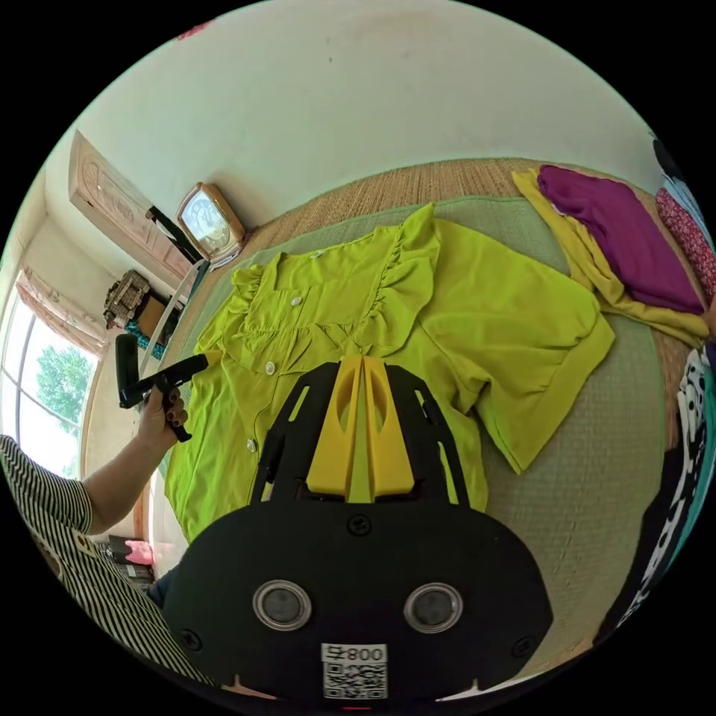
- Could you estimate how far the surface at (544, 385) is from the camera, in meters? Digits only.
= 0.144
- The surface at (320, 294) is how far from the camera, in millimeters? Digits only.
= 340
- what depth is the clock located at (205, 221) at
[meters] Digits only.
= 0.659
